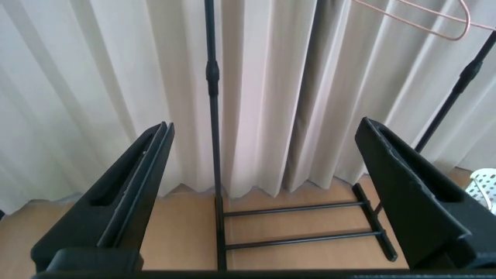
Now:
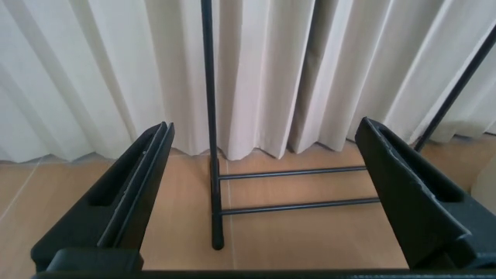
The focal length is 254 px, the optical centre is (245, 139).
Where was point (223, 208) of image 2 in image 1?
[227, 243]
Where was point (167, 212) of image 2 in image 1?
[181, 248]
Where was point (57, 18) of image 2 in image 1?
[94, 103]
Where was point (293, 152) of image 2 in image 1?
[287, 190]
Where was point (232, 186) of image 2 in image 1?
[233, 223]
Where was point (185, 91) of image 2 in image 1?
[195, 149]
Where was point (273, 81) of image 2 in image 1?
[268, 139]
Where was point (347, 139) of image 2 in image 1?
[334, 176]
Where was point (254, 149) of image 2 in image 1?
[253, 187]
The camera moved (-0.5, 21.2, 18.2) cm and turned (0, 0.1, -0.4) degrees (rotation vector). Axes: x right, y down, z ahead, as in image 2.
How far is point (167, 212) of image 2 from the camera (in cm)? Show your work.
Match in image 1: (181, 248)
Lens distortion: small
With the camera's turn undone = (181, 248) rotated by (0, -0.1, 0.4) degrees = (180, 248)
Disparity in y = 248 - 212 = 36 px
Pixels from centre = 248 - 139 = 109 px
Depth = (focal length × move down - pixels from centre × move ahead) / disparity = (254 × 21.2 - 109 × 18.2) / 36 = (5384.8 - 1983.8) / 36 = 3401 / 36 = 94.5 cm
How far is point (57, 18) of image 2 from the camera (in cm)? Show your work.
Match in image 1: (94, 103)
Lens distortion: small
With the camera's turn undone = (94, 103) rotated by (0, -0.1, 0.4) degrees = (94, 102)
Disparity in y = 102 - 18 = 84 px
Pixels from centre = 102 - 139 = -37 px
Depth = (focal length × move down - pixels from centre × move ahead) / disparity = (254 × 21.2 - (-37) × 18.2) / 84 = (5384.8 - (-673.4)) / 84 = 6058.2 / 84 = 72.1 cm
